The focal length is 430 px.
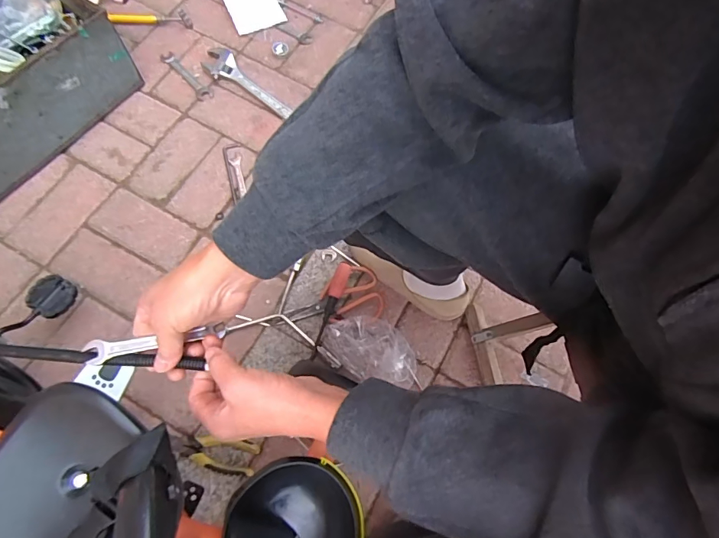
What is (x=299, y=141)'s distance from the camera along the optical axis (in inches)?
12.53

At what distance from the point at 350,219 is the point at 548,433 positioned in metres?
0.200

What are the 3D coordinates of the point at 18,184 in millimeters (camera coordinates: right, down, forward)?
(-622, -154, 778)

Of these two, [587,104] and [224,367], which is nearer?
[587,104]

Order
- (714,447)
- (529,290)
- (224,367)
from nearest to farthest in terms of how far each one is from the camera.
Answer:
(714,447), (224,367), (529,290)

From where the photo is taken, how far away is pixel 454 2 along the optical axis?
24.9 cm

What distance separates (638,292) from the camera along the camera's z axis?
0.277 m

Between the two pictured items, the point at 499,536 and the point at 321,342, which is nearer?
the point at 499,536

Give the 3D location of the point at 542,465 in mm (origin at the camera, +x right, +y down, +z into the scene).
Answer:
(115, 124, 269)

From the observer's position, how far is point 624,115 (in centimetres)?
21.3

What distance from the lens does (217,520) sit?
62.5cm

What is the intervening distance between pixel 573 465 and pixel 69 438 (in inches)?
16.33

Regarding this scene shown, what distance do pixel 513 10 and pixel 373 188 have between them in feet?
0.462

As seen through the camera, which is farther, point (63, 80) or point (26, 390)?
point (63, 80)

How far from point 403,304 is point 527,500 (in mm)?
513

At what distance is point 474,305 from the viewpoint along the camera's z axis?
2.516 feet

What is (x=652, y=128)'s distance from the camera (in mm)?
207

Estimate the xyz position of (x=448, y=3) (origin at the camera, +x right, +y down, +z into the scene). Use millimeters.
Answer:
(53, -157, 252)

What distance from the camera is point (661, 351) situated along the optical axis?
0.268 metres

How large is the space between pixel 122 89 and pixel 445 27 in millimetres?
820

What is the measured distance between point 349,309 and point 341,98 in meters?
0.494

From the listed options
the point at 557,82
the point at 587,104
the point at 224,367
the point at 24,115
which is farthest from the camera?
the point at 24,115

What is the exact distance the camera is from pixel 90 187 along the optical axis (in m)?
0.798
